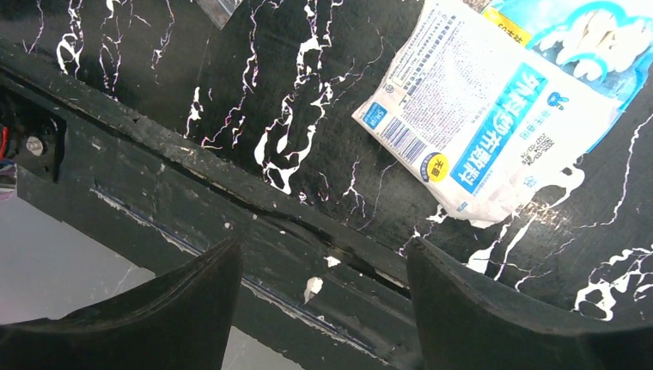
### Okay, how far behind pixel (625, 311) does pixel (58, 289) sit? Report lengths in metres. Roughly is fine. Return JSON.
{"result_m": 0.19}

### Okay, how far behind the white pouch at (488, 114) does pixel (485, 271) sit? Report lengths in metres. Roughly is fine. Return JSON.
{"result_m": 0.06}

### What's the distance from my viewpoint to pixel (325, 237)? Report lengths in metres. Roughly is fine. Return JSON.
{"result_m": 0.30}

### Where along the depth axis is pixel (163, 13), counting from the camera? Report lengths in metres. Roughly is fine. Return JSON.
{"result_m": 0.28}

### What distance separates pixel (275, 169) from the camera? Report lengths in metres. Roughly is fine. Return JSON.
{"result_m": 0.29}

